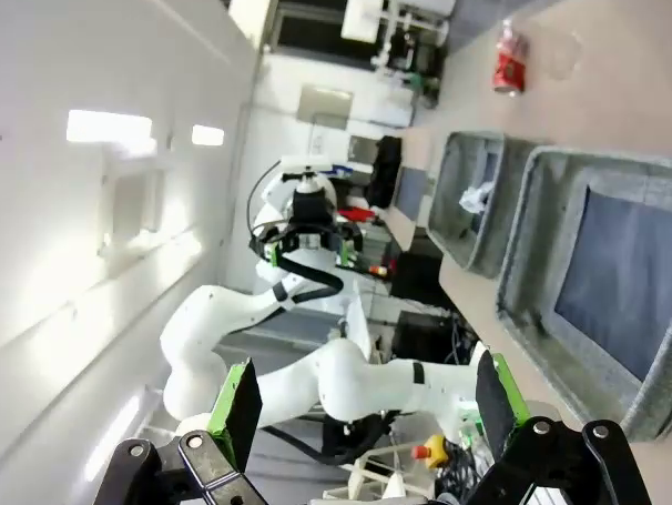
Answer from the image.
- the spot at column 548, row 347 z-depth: 17 in
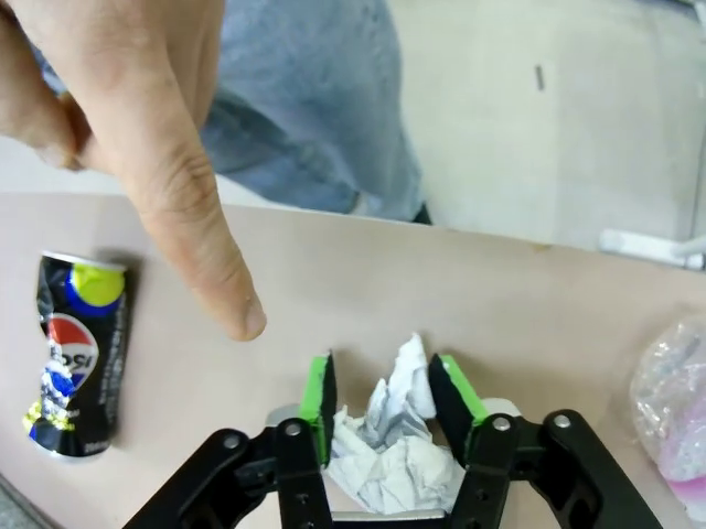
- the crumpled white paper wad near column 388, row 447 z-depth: 6 in
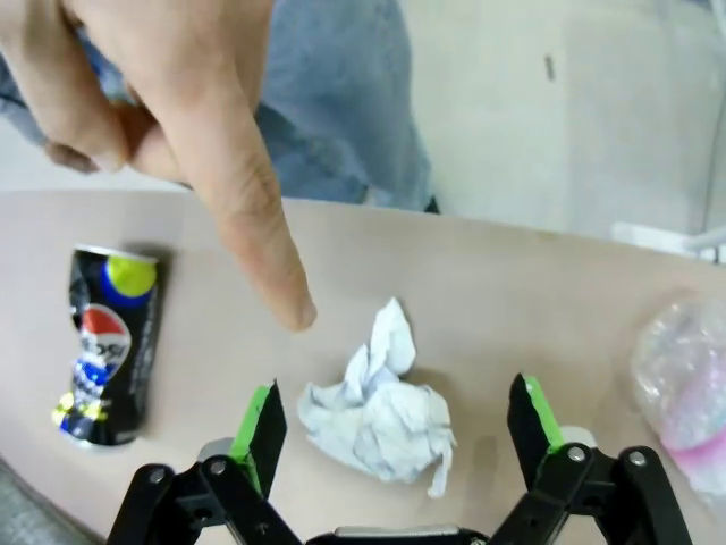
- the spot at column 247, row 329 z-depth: 8 in
